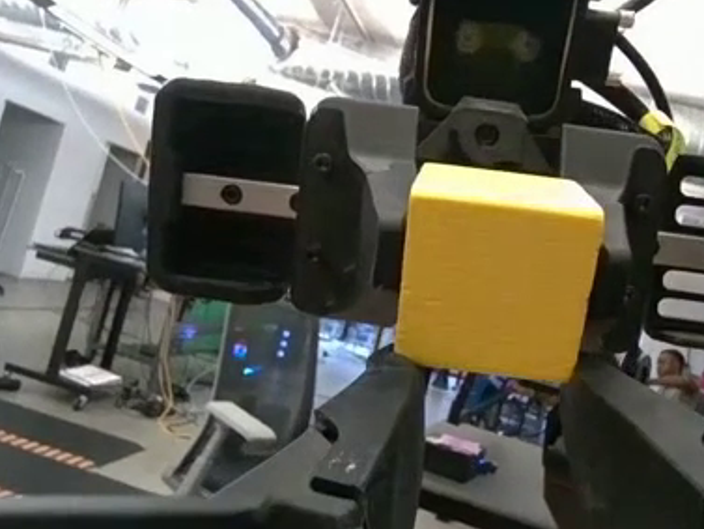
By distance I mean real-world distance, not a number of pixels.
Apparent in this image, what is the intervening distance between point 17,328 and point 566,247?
5.02 m

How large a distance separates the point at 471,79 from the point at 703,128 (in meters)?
3.36

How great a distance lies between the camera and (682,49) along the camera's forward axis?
2.72 meters

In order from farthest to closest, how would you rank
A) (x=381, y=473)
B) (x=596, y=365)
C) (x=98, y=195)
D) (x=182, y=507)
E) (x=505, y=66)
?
(x=98, y=195)
(x=505, y=66)
(x=596, y=365)
(x=381, y=473)
(x=182, y=507)

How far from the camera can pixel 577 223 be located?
93mm

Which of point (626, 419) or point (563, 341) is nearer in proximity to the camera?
point (626, 419)

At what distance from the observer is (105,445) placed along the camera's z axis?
327.1cm

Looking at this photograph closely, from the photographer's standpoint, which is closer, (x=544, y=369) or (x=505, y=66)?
(x=544, y=369)

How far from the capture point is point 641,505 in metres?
0.07

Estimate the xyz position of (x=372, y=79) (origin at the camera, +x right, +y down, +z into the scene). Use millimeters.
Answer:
(141, -1151, 3807)

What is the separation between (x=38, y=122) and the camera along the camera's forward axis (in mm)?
5532

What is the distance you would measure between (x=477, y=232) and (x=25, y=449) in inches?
135.86

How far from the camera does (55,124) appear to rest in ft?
18.18

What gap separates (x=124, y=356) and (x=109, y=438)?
69.7cm

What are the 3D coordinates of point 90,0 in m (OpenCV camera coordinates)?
(-1.600, -1.638, 4.053)

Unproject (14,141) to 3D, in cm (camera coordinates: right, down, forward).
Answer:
(-276.3, -102.0, 548.7)

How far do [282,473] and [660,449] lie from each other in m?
0.04

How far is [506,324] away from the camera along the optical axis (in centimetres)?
9.8

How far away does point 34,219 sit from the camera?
5.43 meters

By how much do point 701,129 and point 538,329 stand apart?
3.44 m

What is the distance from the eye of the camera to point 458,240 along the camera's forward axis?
9.8 centimetres

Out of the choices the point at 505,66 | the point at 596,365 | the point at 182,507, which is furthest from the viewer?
the point at 505,66

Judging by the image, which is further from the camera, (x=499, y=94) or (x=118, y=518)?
(x=499, y=94)
